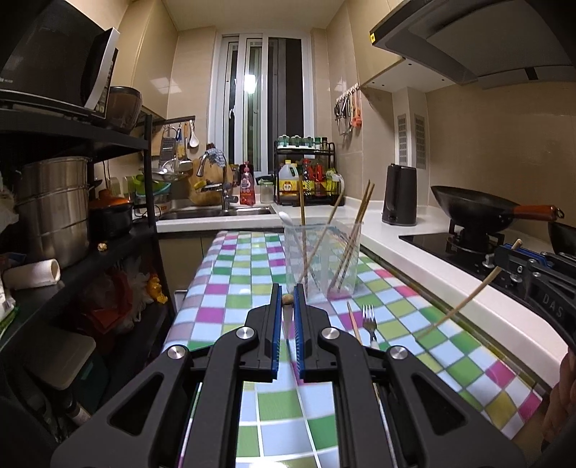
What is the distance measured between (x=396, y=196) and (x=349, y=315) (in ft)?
1.96

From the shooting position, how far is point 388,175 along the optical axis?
2.553 ft

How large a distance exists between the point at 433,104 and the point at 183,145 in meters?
1.57

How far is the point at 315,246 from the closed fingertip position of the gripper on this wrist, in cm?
27.5

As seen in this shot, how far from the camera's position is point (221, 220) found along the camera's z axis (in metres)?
0.94

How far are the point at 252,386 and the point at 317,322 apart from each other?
20.7 cm

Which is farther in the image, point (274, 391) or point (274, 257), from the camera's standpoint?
point (274, 257)

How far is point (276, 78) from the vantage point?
1380 mm

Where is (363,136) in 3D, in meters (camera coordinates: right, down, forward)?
(0.392, -0.513, 1.041)

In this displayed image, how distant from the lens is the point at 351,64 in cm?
99.5

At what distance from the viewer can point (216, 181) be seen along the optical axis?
125.7cm

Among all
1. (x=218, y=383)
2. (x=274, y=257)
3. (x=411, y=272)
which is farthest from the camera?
(x=274, y=257)

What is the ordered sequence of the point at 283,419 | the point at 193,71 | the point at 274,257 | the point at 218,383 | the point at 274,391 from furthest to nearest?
the point at 193,71, the point at 274,257, the point at 274,391, the point at 283,419, the point at 218,383

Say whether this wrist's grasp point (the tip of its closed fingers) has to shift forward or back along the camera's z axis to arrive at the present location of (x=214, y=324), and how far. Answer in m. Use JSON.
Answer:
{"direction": "forward", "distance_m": 0.206}

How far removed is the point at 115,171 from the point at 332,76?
5.164ft

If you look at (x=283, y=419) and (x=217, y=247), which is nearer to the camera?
(x=283, y=419)

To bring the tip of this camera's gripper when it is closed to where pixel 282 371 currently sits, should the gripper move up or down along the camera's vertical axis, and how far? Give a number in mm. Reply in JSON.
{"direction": "down", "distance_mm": 145}

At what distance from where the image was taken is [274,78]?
4.527ft

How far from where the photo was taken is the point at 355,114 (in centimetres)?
104.8

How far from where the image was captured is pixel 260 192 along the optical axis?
1.45 m

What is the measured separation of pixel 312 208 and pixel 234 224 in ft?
1.57

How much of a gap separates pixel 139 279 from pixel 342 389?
106.9 cm

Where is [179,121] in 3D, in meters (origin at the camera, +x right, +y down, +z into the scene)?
(-0.756, -0.783, 1.256)

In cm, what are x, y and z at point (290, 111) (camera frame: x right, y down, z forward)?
(1.3, -91.2, 146.4)

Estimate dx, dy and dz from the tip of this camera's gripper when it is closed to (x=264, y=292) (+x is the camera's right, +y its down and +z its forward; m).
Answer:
(-0.051, 0.087, 0.323)

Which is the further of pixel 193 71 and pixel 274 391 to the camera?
pixel 193 71

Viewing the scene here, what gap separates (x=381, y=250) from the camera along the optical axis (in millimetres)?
583
